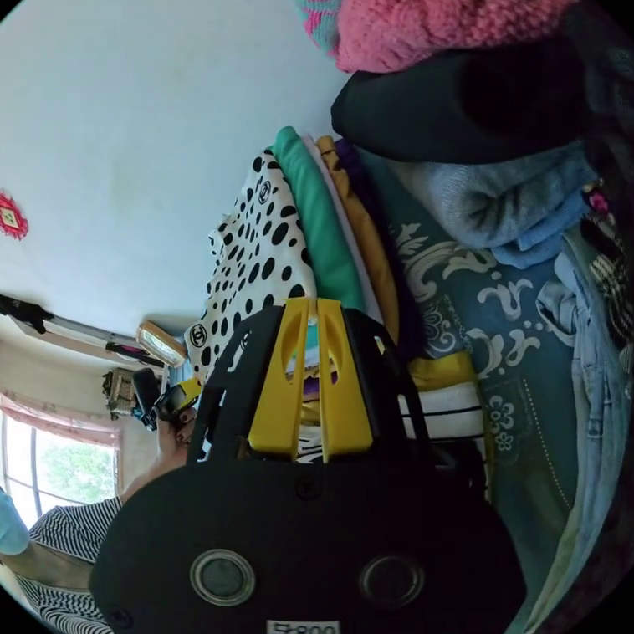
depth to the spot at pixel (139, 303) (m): 1.346
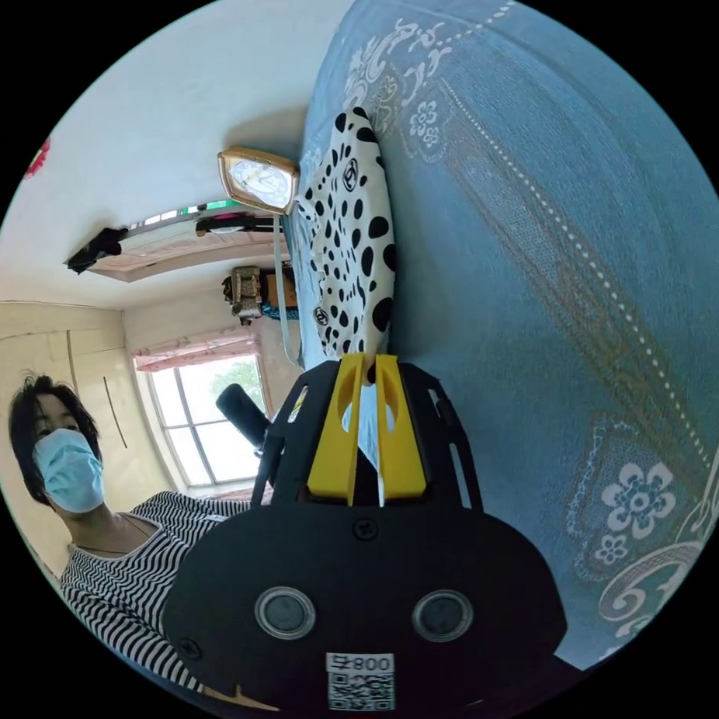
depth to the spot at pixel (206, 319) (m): 3.521
